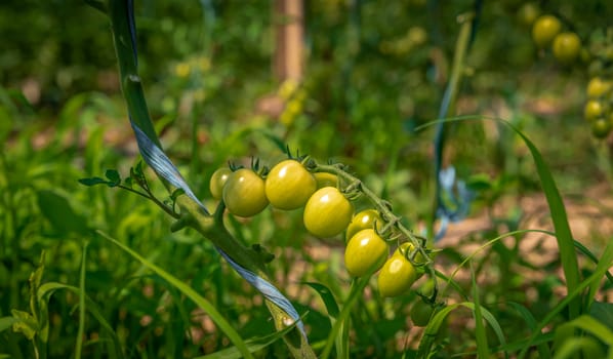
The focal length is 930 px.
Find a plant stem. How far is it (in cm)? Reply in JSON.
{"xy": [387, 220], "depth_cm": 57.9}
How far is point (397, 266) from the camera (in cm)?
56.7
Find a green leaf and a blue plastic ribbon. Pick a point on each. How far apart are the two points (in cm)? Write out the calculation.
Green leaf: pixel (558, 224), depth ~ 59.0 cm
Blue plastic ribbon: pixel (162, 163), depth ~ 61.3 cm
Gap in the image plane ~ 25.6 cm
Depth gap = 61.3 - 59.0 = 2.3 cm
Total distance = sqrt(gap in the image plane**2 + depth gap**2) = sqrt(25.6**2 + 2.3**2) = 25.7 cm
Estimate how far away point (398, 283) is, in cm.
56.8
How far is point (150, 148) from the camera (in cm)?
61.4
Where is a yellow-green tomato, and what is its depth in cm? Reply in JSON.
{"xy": [289, 185], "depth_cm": 57.2}
